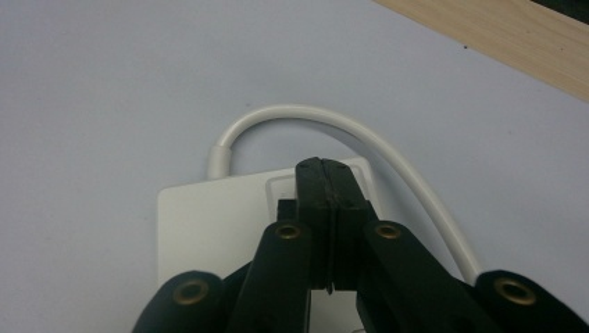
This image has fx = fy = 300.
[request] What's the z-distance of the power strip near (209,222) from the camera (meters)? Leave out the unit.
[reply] 0.111
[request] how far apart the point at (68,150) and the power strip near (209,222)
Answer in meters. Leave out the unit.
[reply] 0.093
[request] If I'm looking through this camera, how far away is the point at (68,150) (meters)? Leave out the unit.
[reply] 0.148
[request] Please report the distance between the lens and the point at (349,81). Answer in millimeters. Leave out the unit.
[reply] 168
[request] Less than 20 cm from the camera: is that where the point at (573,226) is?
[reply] Yes.
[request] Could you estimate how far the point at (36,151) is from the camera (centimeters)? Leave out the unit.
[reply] 14.7
